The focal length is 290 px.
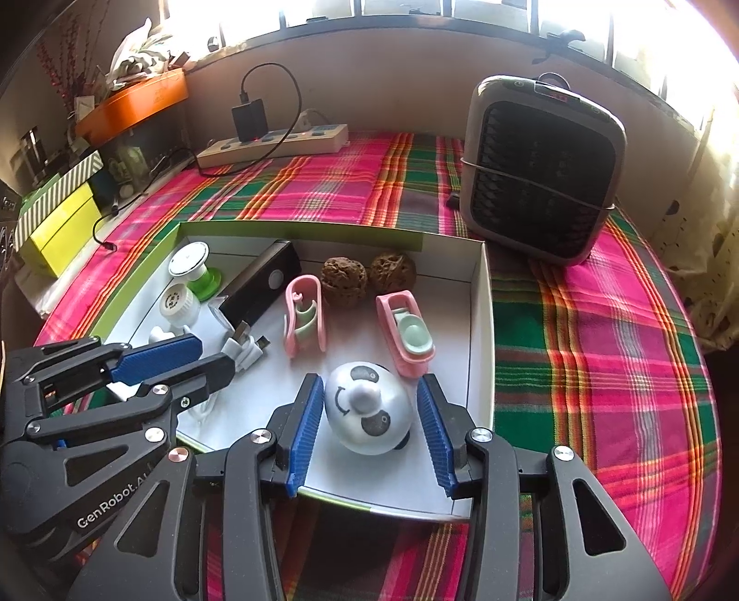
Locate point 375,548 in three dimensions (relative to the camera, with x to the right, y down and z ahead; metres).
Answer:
(0.004, 0.104, 0.092)

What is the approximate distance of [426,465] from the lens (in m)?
0.114

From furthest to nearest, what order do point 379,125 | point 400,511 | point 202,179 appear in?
point 379,125
point 202,179
point 400,511

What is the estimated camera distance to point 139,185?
0.382m

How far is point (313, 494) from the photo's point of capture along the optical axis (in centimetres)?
8.1

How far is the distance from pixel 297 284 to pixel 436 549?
0.159 m

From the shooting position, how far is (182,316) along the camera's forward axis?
159 millimetres

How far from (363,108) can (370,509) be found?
0.509 metres

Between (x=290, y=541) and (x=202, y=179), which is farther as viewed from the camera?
(x=202, y=179)

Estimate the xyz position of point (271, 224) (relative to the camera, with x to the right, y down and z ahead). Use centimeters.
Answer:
(-6.6, -5.9, 18.2)

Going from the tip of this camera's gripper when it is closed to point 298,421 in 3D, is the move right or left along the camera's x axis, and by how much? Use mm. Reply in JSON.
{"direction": "left", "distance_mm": 24}

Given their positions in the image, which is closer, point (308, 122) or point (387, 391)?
point (387, 391)

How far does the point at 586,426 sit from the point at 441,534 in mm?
99

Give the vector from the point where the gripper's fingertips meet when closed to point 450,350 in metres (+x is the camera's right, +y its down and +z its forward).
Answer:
(0.045, -0.014, 0.022)

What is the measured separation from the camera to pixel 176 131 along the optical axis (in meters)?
0.410

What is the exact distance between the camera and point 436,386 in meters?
0.107

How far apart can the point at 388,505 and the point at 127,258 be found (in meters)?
0.348

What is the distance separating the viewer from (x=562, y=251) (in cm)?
16.9

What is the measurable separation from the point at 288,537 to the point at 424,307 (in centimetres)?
14.6

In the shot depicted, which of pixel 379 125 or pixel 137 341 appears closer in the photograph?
pixel 137 341

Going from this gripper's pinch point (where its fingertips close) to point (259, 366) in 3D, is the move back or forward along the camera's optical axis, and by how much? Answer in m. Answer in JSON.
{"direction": "forward", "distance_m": 0.021}

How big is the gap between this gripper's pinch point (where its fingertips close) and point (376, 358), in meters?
0.025

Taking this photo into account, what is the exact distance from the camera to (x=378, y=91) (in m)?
0.363

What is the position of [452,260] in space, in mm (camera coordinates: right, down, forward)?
(53, -30, 169)

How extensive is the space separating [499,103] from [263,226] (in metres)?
0.180

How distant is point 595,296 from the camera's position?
171 millimetres

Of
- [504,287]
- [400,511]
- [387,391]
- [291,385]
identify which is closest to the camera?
[400,511]
